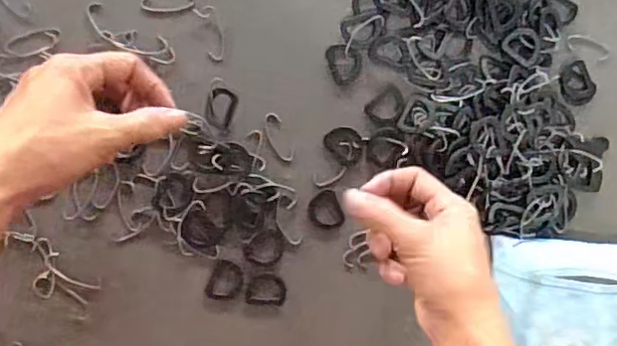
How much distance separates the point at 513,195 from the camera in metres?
0.440

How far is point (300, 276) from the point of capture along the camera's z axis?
0.429 meters

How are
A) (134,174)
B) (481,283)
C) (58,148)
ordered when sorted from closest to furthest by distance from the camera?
1. (58,148)
2. (481,283)
3. (134,174)

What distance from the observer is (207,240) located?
0.418m

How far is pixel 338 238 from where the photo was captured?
0.433 meters

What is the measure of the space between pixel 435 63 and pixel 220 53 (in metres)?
0.157

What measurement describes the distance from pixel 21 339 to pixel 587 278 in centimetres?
40.5

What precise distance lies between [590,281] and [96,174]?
36.5cm

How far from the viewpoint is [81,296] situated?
40.9 cm

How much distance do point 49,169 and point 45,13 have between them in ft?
0.521

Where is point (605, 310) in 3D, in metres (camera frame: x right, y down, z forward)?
(0.223, 0.103, 0.447)

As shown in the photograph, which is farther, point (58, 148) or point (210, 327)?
point (210, 327)

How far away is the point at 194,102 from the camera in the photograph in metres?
0.412

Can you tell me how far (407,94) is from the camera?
439 mm

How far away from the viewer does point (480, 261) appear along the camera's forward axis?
0.342 meters

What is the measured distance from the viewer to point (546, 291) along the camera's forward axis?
434 millimetres

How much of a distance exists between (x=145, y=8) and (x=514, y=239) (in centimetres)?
31.1

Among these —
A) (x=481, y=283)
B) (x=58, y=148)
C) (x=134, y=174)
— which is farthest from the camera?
(x=134, y=174)

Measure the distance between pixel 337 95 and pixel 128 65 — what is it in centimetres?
15.4

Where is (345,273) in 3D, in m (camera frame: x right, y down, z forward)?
(0.027, 0.073, 0.433)

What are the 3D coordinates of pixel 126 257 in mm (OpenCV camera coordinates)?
(-126, 58, 412)

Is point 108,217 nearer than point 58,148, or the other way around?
point 58,148

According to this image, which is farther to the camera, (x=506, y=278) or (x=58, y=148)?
(x=506, y=278)
